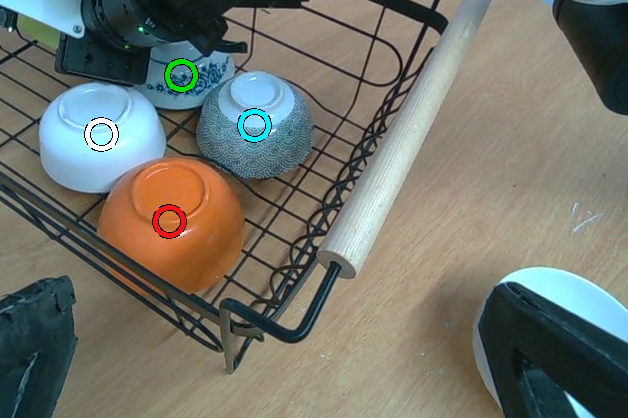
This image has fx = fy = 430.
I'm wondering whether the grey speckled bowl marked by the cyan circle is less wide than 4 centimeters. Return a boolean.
false

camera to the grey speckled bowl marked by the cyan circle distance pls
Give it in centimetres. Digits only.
38.2

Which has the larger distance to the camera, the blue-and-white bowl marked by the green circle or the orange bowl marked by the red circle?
blue-and-white bowl

